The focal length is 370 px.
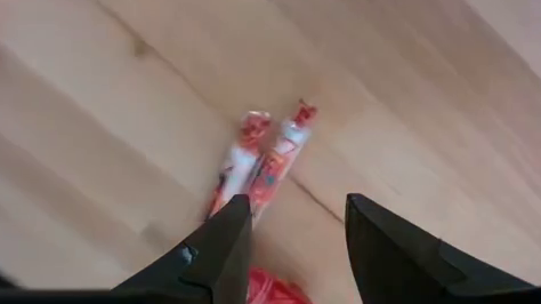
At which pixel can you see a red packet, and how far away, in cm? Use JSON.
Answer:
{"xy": [268, 302], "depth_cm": 17.9}

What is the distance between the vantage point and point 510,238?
15.5cm

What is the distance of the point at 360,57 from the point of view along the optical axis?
0.136 meters

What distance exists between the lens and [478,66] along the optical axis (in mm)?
129

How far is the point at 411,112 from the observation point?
0.462 feet

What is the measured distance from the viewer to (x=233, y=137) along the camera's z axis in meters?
0.160

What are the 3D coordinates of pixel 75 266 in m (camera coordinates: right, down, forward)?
(-0.113, 0.067, 0.216)

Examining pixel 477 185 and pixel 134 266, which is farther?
pixel 134 266

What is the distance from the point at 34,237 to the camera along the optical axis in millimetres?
212

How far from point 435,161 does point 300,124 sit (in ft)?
0.182

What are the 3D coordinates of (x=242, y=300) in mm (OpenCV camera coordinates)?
(-6, 34, 86)

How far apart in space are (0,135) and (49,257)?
7.8 centimetres

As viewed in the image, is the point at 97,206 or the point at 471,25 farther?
the point at 97,206

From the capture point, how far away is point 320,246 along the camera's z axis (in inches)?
6.92

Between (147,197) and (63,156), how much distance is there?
0.046 meters

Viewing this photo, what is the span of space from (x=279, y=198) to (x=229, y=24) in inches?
3.02

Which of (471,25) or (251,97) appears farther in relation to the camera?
(251,97)

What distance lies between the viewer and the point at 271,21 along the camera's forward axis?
137 mm
